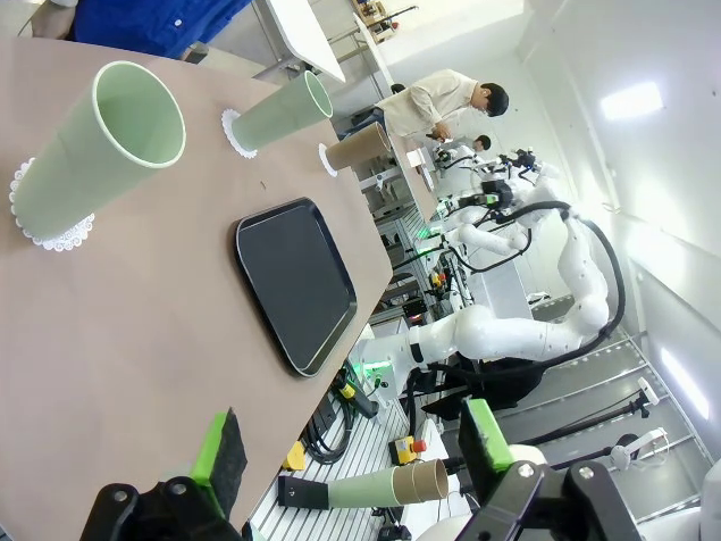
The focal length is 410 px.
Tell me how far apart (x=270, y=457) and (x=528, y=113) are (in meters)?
5.022

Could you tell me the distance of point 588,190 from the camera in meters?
4.327

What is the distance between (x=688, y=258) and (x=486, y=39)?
118.73 inches

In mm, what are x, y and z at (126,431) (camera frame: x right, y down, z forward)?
(-207, 142, 305)

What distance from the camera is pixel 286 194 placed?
75.3cm

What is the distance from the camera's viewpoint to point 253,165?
676mm

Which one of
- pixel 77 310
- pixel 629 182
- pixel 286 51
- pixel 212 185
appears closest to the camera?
pixel 77 310

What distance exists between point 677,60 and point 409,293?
2.620m

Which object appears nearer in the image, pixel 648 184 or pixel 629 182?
pixel 648 184

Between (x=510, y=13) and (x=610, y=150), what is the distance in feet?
5.765

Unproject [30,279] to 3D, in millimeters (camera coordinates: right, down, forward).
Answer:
(-272, 6, 262)

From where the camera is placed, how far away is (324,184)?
0.948 m

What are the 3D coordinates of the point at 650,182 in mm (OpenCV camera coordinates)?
(2576, -790, 2973)

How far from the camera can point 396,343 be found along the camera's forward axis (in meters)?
1.126

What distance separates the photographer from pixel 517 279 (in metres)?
2.699

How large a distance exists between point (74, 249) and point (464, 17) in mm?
4418

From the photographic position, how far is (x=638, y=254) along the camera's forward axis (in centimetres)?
362.8

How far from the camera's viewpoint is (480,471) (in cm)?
10.9

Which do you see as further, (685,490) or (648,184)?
(648,184)

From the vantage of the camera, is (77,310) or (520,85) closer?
(77,310)

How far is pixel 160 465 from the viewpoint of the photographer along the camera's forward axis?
0.323m

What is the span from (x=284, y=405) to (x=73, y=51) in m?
0.533

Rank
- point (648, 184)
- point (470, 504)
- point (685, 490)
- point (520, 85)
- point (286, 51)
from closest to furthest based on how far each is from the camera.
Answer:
point (286, 51) → point (470, 504) → point (685, 490) → point (648, 184) → point (520, 85)
